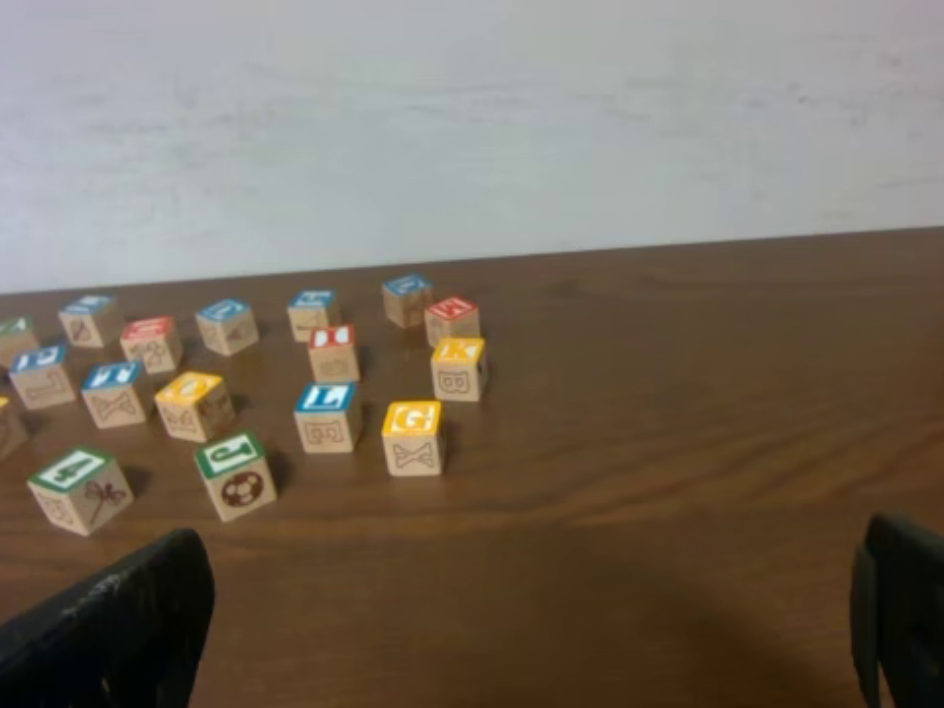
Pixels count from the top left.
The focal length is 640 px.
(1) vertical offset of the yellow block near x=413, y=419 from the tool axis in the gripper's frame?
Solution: It's 10.9 cm down in the gripper's frame.
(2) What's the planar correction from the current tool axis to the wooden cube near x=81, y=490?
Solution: Go 22.4 cm left and 12.6 cm down.
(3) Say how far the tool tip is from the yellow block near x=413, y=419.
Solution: My estimate: 26.3 cm.
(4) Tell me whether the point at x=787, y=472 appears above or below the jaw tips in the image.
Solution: The point at x=787, y=472 appears above the jaw tips in the image.
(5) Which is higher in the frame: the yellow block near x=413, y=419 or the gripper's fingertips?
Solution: The yellow block near x=413, y=419 is higher in the frame.
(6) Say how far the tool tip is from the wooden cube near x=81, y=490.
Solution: My estimate: 31.8 cm.
